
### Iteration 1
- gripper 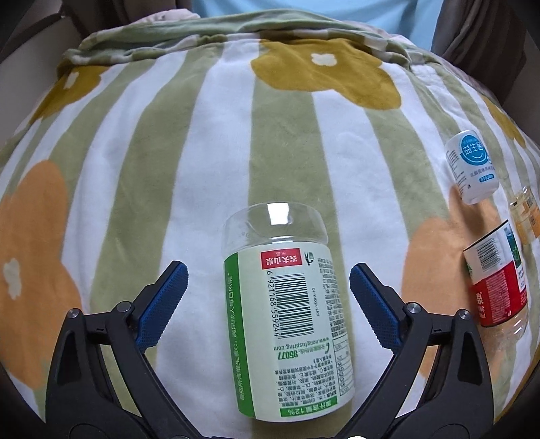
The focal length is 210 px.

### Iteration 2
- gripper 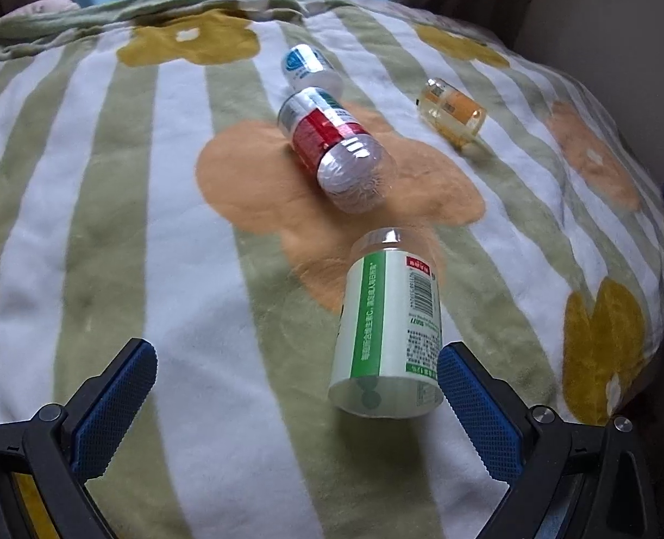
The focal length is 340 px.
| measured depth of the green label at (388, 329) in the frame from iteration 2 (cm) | 16.6 |
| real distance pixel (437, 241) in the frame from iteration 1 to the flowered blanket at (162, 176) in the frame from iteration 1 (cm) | 26.6 |
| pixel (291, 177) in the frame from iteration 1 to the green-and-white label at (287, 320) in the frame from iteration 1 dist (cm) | 12.4 |
